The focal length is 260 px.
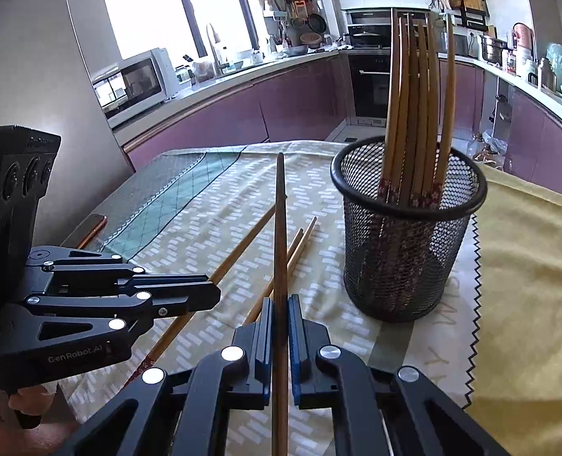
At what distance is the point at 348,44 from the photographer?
1886 millimetres

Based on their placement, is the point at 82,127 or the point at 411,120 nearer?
the point at 411,120

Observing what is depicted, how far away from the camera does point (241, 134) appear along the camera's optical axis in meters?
1.074

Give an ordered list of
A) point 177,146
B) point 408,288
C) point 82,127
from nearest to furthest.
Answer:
point 408,288, point 82,127, point 177,146

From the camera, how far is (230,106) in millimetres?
978

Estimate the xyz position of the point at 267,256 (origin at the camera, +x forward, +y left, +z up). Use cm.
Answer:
(22.6, 1.2, -2.5)

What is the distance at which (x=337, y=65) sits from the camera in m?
1.909

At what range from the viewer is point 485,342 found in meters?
0.118

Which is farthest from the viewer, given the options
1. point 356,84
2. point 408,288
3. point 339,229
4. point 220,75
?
point 356,84

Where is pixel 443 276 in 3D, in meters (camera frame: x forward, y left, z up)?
(0.127, -0.097, -0.027)

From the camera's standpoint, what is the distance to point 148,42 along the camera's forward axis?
109.5 cm

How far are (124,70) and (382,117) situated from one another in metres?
2.144

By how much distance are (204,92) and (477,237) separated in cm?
96.9

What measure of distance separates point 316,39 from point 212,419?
2920mm

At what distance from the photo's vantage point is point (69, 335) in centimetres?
6.7

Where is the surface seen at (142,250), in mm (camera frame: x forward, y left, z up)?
(272, 166, -25)

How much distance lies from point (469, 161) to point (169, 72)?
1.096 metres

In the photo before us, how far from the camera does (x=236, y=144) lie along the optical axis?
106.1 cm

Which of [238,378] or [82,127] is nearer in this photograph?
[238,378]

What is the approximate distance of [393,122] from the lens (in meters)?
0.142

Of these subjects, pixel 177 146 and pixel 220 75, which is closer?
pixel 177 146

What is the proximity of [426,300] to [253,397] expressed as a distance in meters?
0.127

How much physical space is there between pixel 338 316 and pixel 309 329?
83mm
